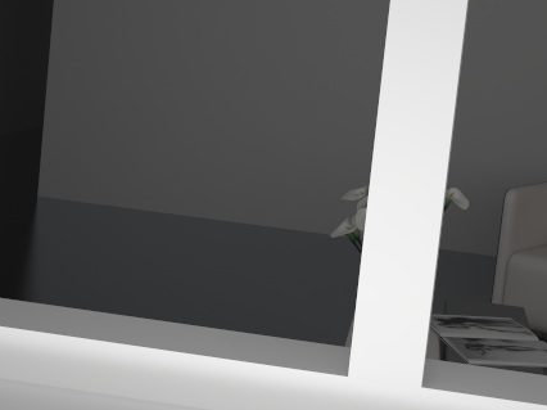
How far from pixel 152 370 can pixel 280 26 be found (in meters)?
5.76

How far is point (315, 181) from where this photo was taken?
7.00 metres

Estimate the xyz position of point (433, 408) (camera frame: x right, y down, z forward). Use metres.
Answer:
(0.17, 0.22, 1.22)

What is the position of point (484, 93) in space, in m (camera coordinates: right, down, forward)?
(1.27, -0.67, 6.73)

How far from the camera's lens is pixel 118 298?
5055mm

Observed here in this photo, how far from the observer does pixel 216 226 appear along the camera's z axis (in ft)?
22.7

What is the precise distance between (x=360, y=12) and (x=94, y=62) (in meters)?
1.71

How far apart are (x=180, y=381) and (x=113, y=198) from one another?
6049mm

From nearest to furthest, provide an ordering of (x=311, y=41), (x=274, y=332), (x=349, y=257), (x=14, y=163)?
1. (x=274, y=332)
2. (x=349, y=257)
3. (x=311, y=41)
4. (x=14, y=163)

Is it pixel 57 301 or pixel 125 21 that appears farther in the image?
pixel 125 21

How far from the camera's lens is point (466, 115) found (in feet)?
22.2

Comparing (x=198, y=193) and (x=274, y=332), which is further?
(x=198, y=193)

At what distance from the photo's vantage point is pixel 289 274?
5.84 meters

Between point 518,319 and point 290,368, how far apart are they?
117 inches

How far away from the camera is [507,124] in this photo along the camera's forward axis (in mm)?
6731

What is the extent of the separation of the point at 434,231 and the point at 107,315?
0.43m

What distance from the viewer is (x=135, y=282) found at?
5380 millimetres

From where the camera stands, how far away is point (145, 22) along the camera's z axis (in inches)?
277

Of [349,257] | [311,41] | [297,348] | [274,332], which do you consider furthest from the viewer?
[311,41]

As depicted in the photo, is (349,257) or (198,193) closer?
(349,257)

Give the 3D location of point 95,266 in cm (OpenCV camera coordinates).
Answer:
(-86, 30, 561)

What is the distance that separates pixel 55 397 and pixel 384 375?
0.36m

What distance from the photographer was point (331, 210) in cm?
700
